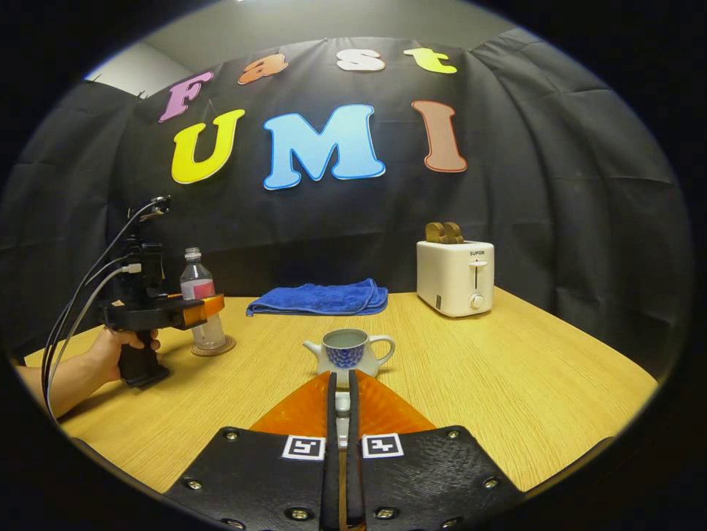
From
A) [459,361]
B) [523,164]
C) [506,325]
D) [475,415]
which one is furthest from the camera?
[523,164]

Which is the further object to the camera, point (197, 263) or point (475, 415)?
point (197, 263)

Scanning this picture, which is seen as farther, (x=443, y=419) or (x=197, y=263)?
(x=197, y=263)

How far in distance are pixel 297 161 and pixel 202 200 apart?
0.341m

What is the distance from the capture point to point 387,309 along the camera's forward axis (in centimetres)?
55.2

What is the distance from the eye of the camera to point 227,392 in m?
0.227

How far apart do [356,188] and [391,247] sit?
21.3cm

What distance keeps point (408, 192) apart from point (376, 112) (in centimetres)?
33.2

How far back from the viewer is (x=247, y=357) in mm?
329

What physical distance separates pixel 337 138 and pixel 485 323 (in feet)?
2.207

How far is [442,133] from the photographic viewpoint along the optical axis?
606 millimetres

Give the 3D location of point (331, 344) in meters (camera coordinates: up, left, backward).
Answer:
(-0.108, 0.026, -0.268)

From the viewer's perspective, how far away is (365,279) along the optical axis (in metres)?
0.672

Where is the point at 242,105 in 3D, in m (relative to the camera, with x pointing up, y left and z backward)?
(0.683, 0.397, -0.597)

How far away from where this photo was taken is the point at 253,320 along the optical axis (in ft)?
1.672

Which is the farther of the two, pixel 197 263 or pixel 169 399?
pixel 197 263

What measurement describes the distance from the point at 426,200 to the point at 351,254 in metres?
0.283

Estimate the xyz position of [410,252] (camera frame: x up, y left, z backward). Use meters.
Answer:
(0.042, -0.164, -0.657)

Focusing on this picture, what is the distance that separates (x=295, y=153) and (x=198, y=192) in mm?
349

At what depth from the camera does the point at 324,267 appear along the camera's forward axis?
26.44 inches

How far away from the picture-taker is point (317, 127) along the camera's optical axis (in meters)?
0.607

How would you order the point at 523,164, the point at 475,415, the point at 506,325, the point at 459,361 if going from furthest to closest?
the point at 523,164 → the point at 506,325 → the point at 459,361 → the point at 475,415

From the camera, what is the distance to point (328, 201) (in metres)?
0.633
